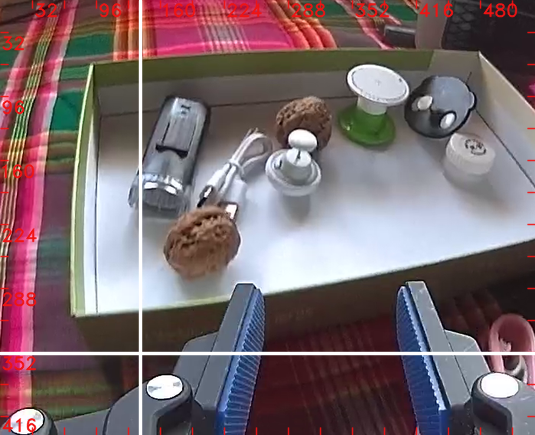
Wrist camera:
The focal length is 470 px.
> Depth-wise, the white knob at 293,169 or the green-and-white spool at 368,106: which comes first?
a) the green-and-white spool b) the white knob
b
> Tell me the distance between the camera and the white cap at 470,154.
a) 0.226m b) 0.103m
a
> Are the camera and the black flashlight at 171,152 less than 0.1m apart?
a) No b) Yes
a
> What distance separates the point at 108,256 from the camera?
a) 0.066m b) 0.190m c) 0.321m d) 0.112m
b
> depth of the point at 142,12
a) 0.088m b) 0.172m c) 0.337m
c
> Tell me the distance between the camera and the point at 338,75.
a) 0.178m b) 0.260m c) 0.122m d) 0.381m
b
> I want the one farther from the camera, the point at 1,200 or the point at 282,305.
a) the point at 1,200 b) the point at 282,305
a
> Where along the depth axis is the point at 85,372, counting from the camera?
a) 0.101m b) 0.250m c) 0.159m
c
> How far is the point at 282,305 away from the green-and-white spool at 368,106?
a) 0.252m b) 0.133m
b
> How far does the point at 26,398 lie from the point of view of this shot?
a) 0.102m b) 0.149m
b
